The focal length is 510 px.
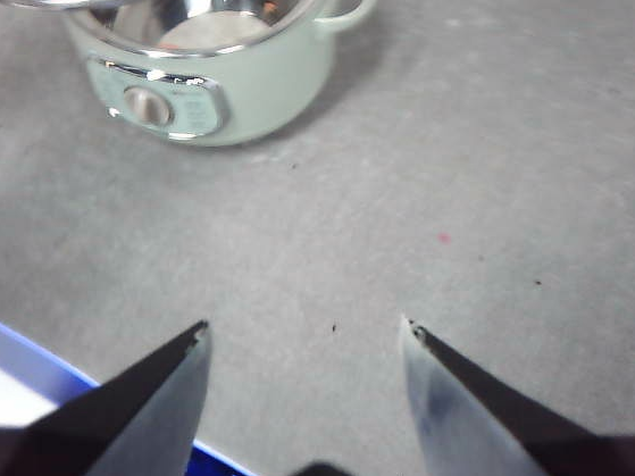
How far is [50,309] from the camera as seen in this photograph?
0.435 metres

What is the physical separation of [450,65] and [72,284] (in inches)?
17.05

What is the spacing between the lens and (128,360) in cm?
42.0

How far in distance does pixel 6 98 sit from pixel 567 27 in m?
0.603

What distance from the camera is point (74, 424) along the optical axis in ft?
0.256

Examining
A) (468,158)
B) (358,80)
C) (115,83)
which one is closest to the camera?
(115,83)

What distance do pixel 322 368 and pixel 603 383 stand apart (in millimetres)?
228

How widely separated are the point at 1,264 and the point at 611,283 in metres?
0.535

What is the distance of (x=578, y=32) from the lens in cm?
57.0

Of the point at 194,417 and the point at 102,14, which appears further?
the point at 102,14

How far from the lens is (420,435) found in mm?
117

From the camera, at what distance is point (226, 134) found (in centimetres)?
45.7

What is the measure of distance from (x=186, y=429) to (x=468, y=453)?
0.186 feet

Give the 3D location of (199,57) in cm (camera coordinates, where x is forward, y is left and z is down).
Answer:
(38.0, 8.8, -13.4)

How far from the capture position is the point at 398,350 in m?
0.427

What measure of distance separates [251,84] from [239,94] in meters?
0.013

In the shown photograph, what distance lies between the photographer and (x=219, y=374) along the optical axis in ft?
1.367

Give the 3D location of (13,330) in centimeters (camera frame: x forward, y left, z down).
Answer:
(42.8, 25.3, 7.7)

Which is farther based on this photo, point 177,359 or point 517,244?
point 517,244

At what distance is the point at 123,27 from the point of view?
18.98 inches

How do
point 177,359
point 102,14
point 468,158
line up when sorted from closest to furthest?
point 177,359, point 102,14, point 468,158

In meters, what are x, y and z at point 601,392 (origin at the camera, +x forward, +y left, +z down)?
(0.415, -0.228, 0.124)

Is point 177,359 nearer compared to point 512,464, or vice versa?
point 512,464
